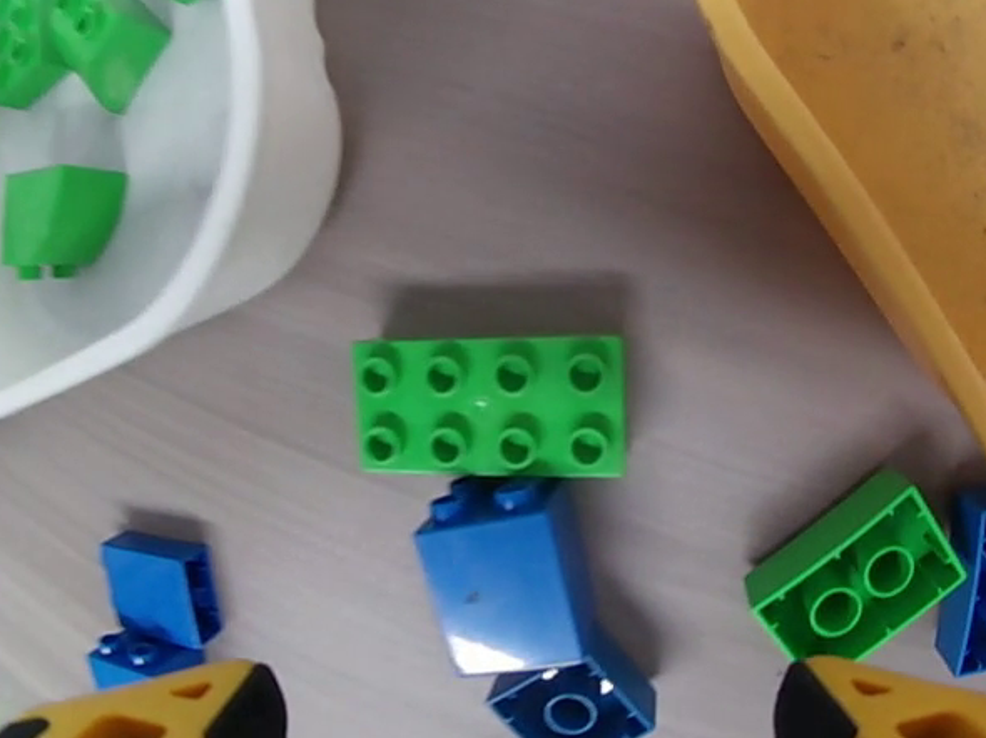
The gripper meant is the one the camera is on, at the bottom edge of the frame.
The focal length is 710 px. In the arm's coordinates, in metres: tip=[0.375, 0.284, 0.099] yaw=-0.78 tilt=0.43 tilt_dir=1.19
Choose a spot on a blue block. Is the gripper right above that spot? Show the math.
Blue block: at (505, 578)
Where the gripper would land: (612, 523)
Gap right in the picture ≈ -0.021 m
Gap up in the picture ≈ -0.003 m
Picture right, in the arm's axes = (cos(yaw), sin(yaw)) = (cos(-0.78), sin(-0.78)) = (0.711, -0.703)
Picture up, in the arm's axes = (-sin(yaw), cos(yaw)) = (0.703, 0.711)
Move = gap right × picture right + gap up × picture up = -0.021 × (0.711, -0.703) + (-0.003) × (0.703, 0.711) = (-0.017, 0.013) m
Goal = tip + move = (0.375, 0.284) + (-0.017, 0.013) = (0.358, 0.297) m
Distance to move = √((-0.017)² + 0.013²) = 0.021 m
Lined up (within 0.02 m)? 0.021 ≥ 0.02, so no
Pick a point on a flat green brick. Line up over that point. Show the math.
Flat green brick: at (490, 403)
Where the gripper would land: (612, 523)
Gap right in the picture ≈ -0.025 m
Gap up in the picture ≈ 0.034 m
Picture right, in the arm's axes = (cos(yaw), sin(yaw)) = (cos(-0.78), sin(-0.78)) = (0.711, -0.703)
Picture up, in the arm's axes = (-sin(yaw), cos(yaw)) = (0.703, 0.711)
Move = gap right × picture right + gap up × picture up = -0.025 × (0.711, -0.703) + 0.034 × (0.703, 0.711) = (0.006, 0.042) m
Goal = tip + move = (0.375, 0.284) + (0.006, 0.042) = (0.381, 0.326) m
Distance to move = √(0.006² + 0.042²) = 0.042 m
Lined up already (within 0.02 m)? 0.042 ≥ 0.02, so no
